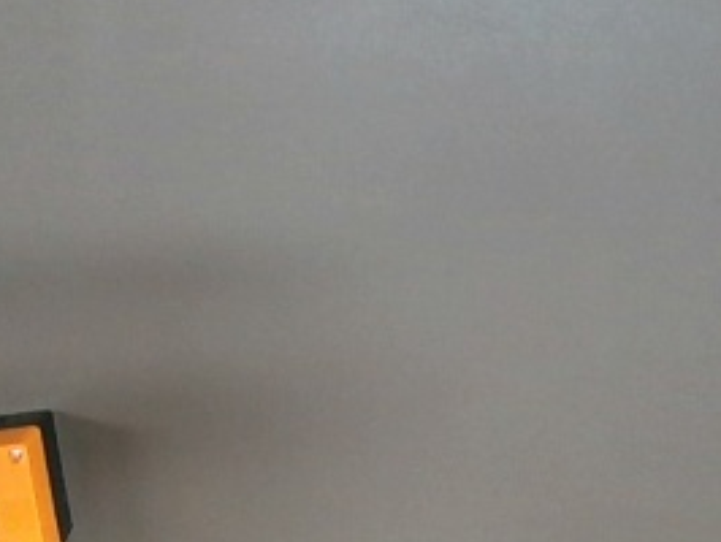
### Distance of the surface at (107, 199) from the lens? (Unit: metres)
around 0.605 metres

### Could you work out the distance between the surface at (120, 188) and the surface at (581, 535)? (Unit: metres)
around 0.348 metres

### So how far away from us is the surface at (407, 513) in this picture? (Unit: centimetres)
around 65.1 centimetres

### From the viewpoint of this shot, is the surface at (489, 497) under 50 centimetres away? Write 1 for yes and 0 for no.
0

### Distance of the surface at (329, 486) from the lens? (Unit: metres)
around 0.646 metres

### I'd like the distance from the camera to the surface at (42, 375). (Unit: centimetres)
around 62.4 centimetres

